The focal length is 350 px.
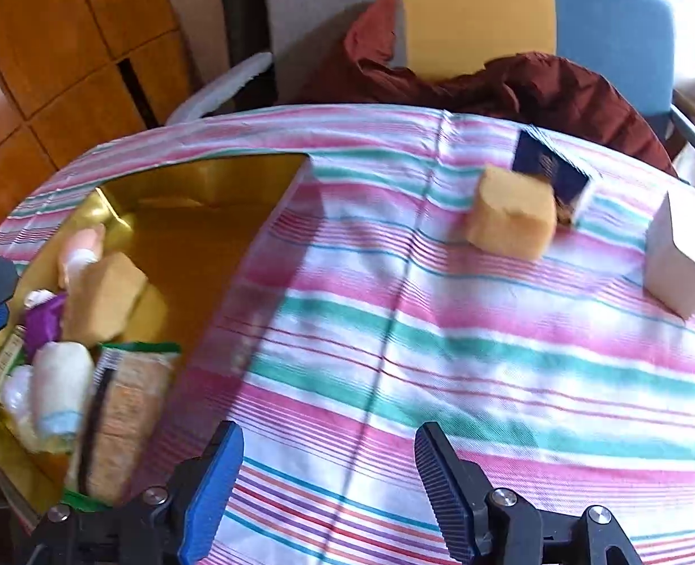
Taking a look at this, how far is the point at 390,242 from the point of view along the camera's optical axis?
9.32 inches

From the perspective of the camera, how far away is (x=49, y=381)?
5.92 inches

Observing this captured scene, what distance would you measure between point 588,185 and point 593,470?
0.616ft

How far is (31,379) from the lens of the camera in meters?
0.158

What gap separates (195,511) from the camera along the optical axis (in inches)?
2.43

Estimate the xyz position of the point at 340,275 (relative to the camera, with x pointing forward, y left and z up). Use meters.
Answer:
(0.224, 0.004, 0.004)

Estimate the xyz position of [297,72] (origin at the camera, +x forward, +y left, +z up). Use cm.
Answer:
(86.6, 13.1, 61.4)

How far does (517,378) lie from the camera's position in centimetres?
16.6

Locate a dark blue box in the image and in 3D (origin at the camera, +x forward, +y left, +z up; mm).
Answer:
(551, 166), at (223, -155, 94)

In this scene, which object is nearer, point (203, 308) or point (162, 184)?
point (203, 308)

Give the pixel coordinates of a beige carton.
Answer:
(682, 263)

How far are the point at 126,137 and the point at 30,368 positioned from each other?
1.826 feet

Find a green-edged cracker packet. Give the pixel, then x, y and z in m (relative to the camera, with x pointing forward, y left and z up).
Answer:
(127, 410), at (0.149, 0.118, -0.065)

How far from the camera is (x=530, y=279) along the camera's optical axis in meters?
0.208

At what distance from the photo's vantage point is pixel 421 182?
0.930 feet

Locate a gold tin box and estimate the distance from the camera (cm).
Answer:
(195, 183), 29.2 cm

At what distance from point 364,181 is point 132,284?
20.1 centimetres

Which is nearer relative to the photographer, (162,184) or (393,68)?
(162,184)

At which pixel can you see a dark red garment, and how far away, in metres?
(529,87), 0.447 metres

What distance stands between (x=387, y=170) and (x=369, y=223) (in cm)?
7.6

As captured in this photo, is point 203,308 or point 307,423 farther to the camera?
point 203,308

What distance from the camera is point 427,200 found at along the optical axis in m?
0.268

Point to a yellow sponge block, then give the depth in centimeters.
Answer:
(512, 217), 20.0 centimeters
